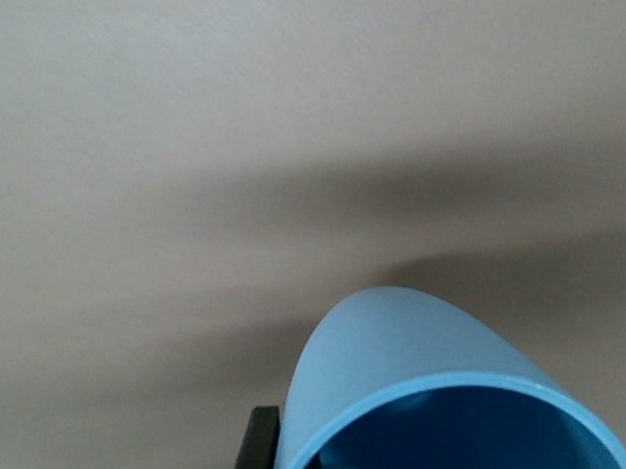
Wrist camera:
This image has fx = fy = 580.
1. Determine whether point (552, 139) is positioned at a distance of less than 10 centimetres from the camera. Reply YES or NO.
NO
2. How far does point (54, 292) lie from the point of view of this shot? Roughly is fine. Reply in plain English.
The depth at point (54, 292) is 28 centimetres.
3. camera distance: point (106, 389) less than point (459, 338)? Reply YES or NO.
NO
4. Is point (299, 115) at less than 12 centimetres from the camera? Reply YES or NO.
NO
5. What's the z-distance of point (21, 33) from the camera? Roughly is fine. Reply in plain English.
The estimated depth of point (21, 33) from the camera is 26 centimetres.
